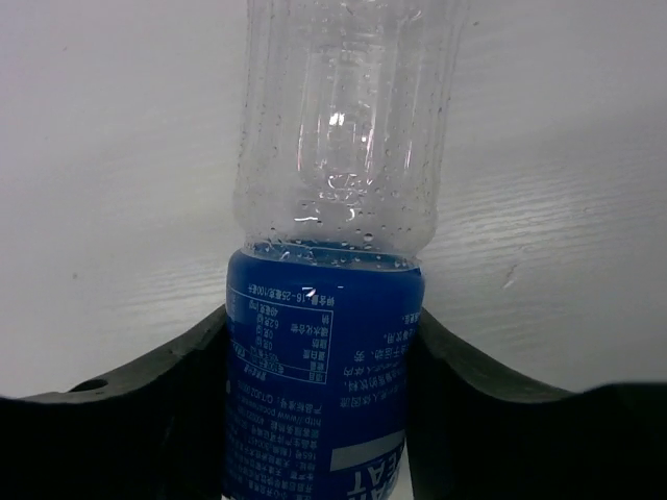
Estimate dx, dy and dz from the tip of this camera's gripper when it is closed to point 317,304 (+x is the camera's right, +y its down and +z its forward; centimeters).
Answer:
(0.1, -0.7, -4.9)

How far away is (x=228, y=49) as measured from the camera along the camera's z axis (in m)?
0.17

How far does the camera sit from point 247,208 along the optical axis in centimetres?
16.6

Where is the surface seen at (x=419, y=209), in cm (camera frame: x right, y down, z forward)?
(3.2, -1.7, 15.9)

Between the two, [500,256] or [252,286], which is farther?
[500,256]

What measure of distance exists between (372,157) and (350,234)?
0.102 feet

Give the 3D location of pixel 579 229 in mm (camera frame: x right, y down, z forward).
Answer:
(92, -9, 155)

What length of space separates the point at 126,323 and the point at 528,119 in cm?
18.1

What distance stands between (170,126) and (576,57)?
0.16 metres

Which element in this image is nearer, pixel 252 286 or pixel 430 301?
pixel 252 286

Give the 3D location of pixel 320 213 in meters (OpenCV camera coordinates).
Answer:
(-0.006, -0.016, 0.165)

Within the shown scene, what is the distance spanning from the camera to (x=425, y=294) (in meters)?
0.16

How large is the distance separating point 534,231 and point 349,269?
0.295 feet

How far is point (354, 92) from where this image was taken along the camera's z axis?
160mm

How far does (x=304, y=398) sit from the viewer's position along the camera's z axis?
0.333 feet

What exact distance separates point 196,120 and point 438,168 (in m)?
0.10

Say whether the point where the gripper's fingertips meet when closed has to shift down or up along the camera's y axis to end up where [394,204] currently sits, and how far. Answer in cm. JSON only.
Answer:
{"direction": "up", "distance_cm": 3.8}

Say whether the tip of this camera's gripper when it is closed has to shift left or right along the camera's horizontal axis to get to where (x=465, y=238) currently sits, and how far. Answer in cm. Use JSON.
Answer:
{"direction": "right", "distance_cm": 5.5}

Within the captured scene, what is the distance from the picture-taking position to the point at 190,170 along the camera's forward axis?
6.66 inches

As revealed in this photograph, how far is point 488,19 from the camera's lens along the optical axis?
15.6cm

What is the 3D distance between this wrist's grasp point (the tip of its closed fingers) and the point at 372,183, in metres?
0.05

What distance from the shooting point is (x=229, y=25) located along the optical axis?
16.8 centimetres

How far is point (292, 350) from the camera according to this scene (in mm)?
101

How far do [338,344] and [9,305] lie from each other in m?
0.16
